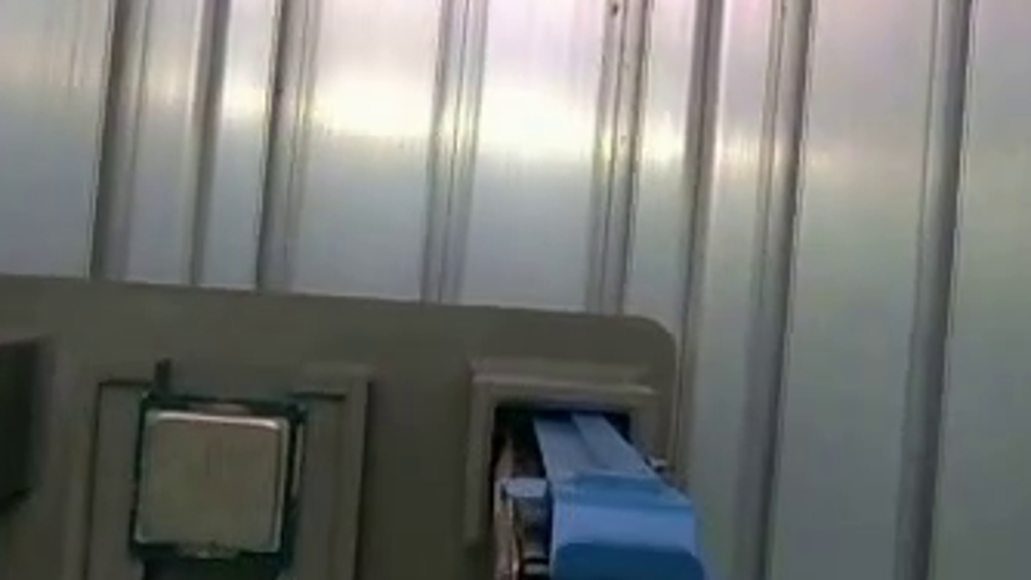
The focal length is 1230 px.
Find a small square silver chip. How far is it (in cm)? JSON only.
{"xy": [217, 464], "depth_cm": 27.2}
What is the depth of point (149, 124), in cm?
29.6
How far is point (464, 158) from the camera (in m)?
0.299
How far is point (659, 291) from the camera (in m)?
0.298
